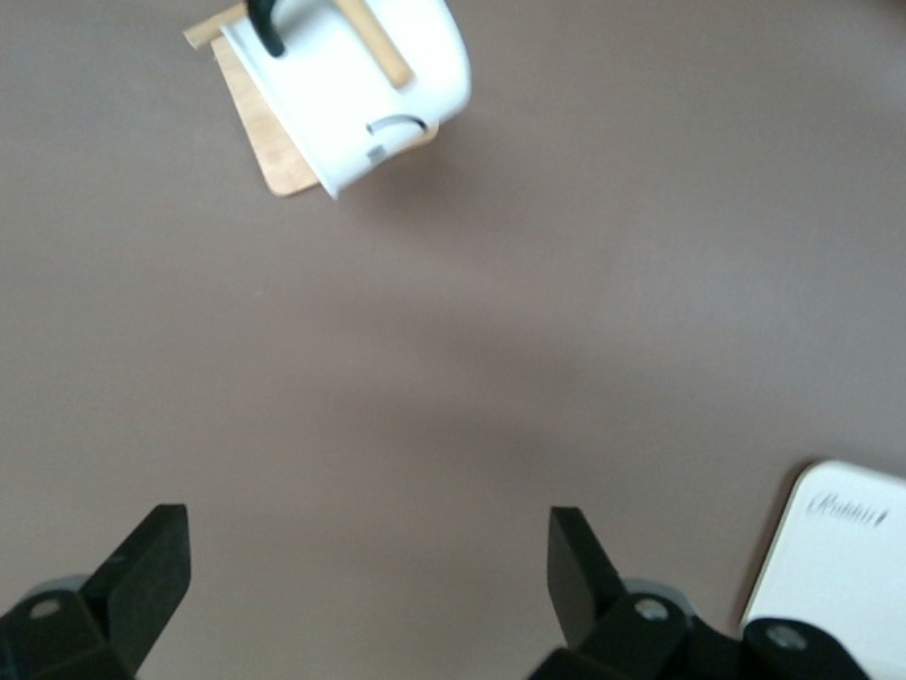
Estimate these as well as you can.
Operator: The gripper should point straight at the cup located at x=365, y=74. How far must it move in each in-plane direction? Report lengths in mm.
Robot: 8 mm to the left / 153 mm up.
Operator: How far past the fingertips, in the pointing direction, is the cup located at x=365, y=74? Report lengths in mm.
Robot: 110 mm.
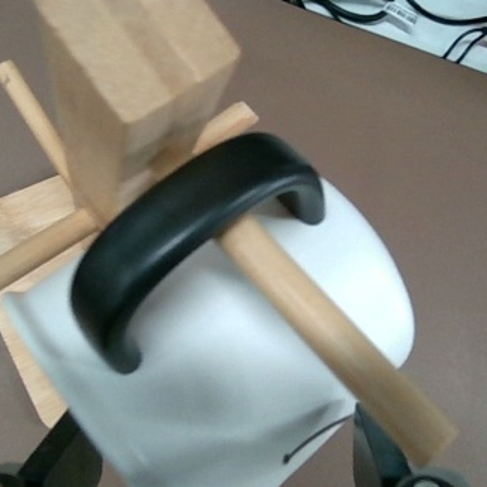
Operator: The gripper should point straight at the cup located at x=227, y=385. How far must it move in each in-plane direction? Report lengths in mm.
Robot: 2 mm to the right / 27 mm up.
